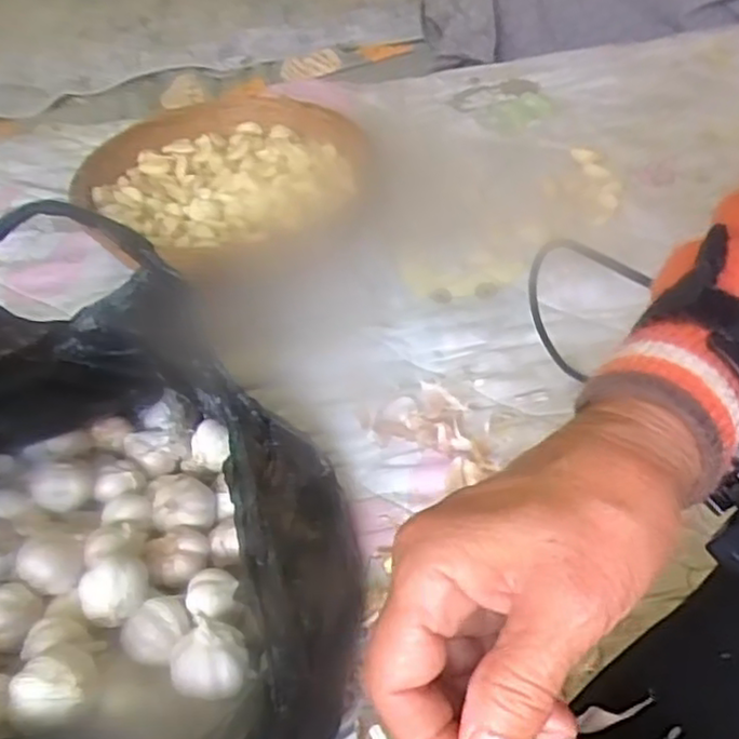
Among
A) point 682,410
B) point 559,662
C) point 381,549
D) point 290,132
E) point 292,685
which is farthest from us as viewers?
point 290,132

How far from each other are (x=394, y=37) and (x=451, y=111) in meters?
0.33

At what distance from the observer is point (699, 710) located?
0.807 ft

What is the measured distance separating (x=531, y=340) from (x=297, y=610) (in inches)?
10.69

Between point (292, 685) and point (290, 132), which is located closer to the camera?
point (292, 685)

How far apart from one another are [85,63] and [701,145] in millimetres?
837

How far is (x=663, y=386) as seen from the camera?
8.69 inches

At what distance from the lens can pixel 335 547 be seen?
0.41 m

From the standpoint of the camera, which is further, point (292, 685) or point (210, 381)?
point (210, 381)

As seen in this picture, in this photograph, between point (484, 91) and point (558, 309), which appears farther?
point (484, 91)

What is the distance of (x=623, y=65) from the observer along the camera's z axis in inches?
33.58

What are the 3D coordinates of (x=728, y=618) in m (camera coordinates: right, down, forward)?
(0.128, 0.088, 0.264)

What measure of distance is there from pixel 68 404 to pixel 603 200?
0.47 meters

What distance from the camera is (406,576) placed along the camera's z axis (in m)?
0.20

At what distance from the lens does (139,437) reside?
0.47 metres

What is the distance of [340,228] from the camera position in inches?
23.89

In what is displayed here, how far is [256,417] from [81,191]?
304 mm

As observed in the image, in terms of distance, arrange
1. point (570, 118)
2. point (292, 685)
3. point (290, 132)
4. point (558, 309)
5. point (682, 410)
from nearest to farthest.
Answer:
point (682, 410)
point (292, 685)
point (558, 309)
point (290, 132)
point (570, 118)

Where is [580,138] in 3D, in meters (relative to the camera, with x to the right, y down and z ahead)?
(0.206, -0.225, 0.725)

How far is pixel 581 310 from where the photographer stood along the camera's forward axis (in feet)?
1.83

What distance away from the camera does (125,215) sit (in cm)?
60.1

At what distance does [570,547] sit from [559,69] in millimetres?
784

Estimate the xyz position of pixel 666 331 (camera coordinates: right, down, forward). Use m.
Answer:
(0.095, -0.012, 0.238)
